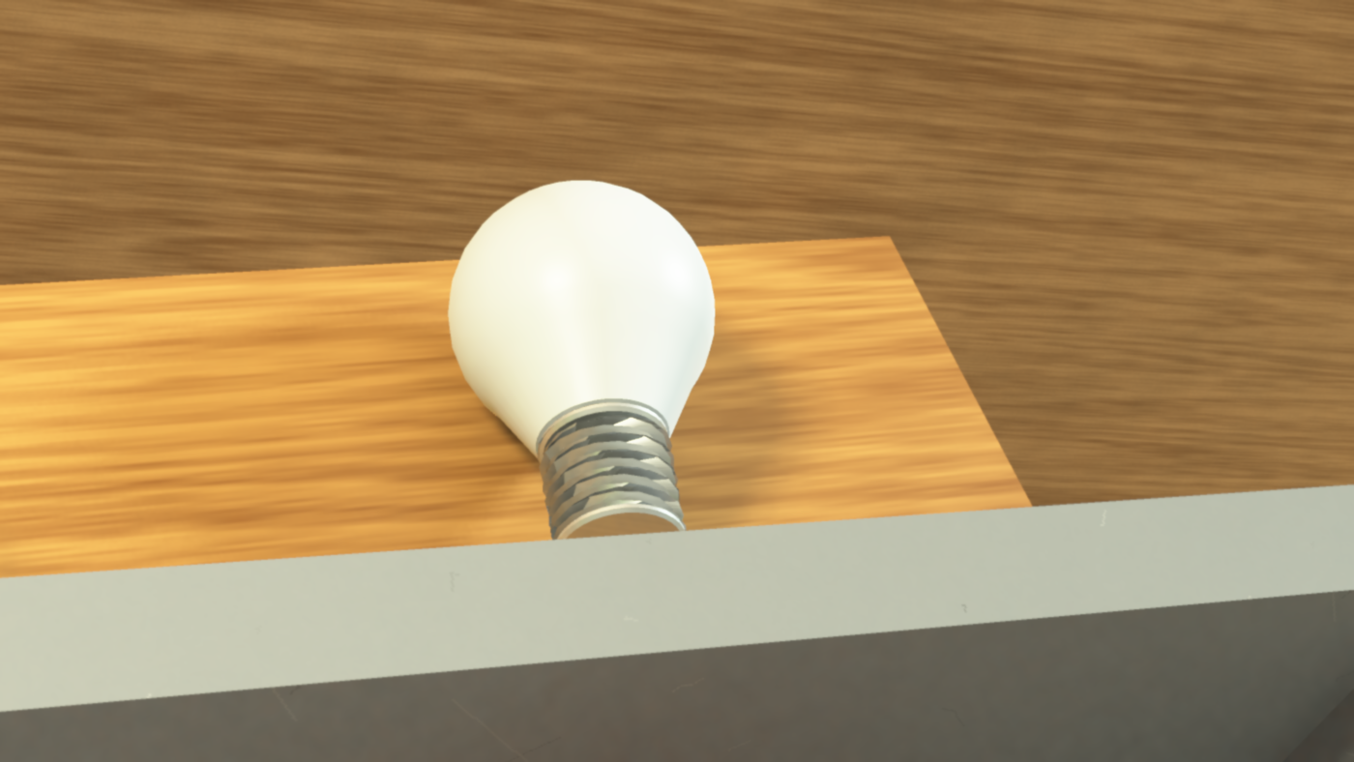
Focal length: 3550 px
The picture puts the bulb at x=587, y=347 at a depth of 44.0 centimeters.
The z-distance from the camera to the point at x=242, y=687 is 32.5 centimeters.
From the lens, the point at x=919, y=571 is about 37.0 centimeters away.
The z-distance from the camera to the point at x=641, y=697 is 35.5 centimeters.
